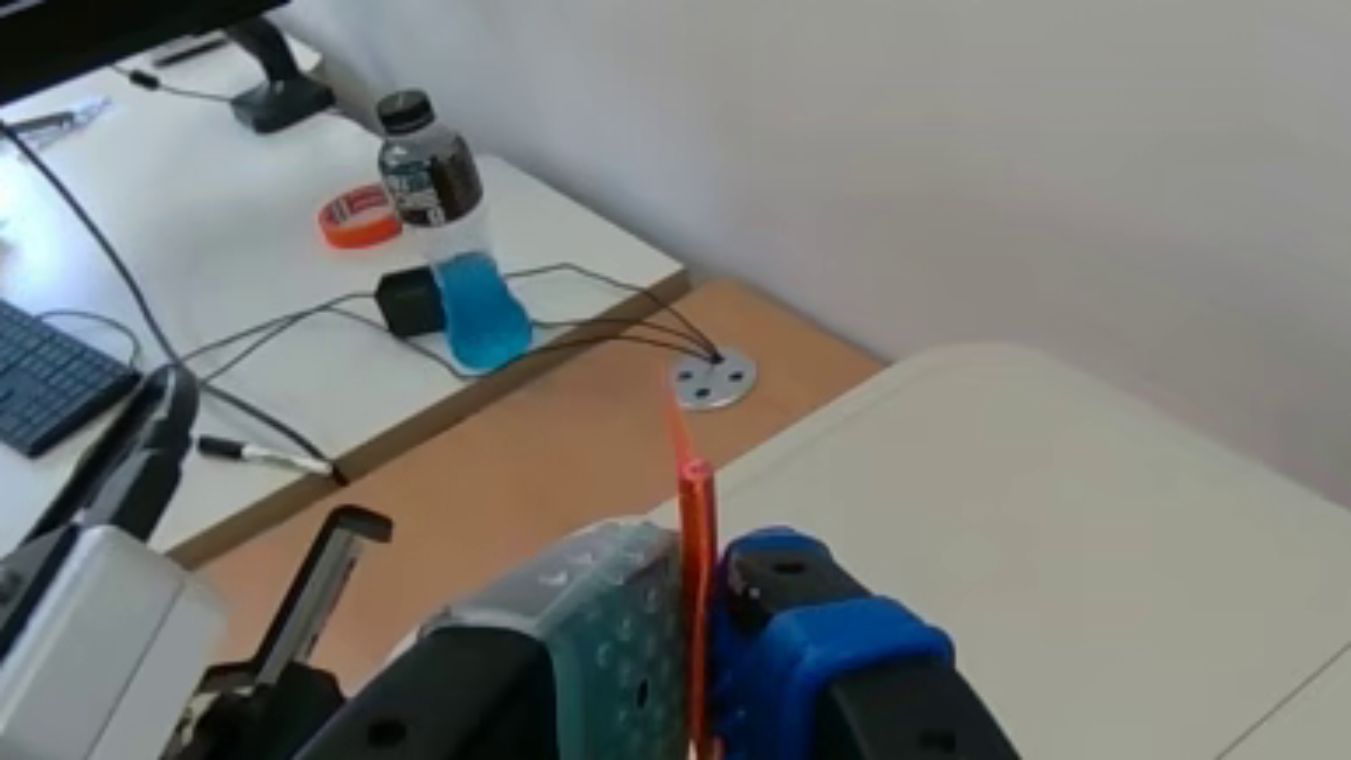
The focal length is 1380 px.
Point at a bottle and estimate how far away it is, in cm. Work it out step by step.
Position in the image: (432, 173)
Edge pixels: (396, 92), (505, 362)
Size in pixels = √((505 − 396)² + (362 − 92)²) = 291 px
Real size ≈ 22.5 cm
Depth = focal length × real size / size in pixels = 1380 × 22.5 / 291 = 106.7 cm
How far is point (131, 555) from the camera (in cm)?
21.0
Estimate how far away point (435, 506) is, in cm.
101.8
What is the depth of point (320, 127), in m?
1.535
